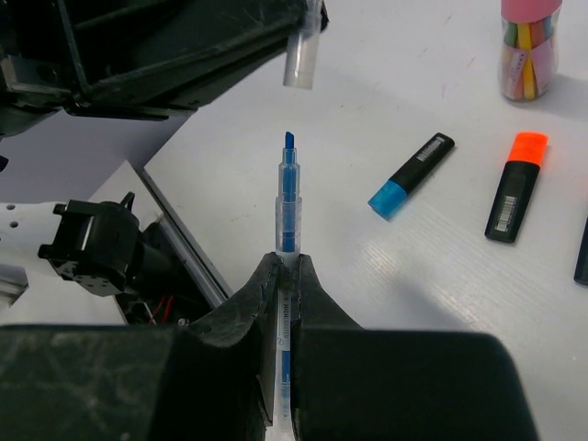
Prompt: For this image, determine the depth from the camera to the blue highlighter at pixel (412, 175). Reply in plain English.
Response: From the viewpoint of this photo, the blue highlighter at pixel (412, 175) is 14.2 inches away.

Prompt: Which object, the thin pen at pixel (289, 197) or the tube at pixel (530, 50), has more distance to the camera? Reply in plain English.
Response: Comparing how far the thin pen at pixel (289, 197) and the tube at pixel (530, 50) are from the camera, the farther is the tube.

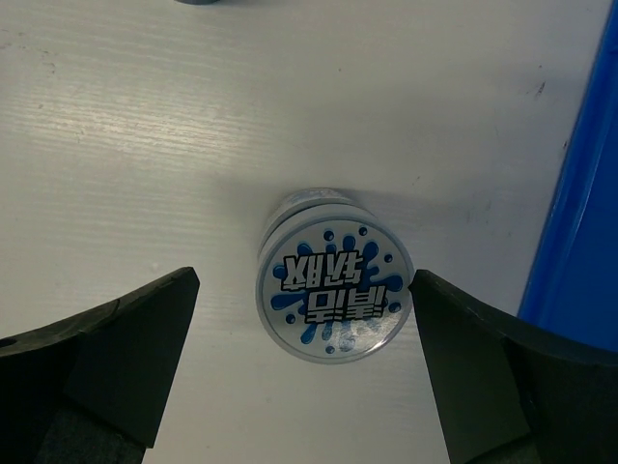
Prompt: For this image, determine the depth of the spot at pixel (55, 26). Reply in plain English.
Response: From the viewpoint of this photo, the spot at pixel (55, 26) is 7.1 inches away.

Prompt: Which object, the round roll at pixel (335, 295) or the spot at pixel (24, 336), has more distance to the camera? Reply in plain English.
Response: Comparing how far the round roll at pixel (335, 295) and the spot at pixel (24, 336) are from the camera, the farther is the round roll at pixel (335, 295).

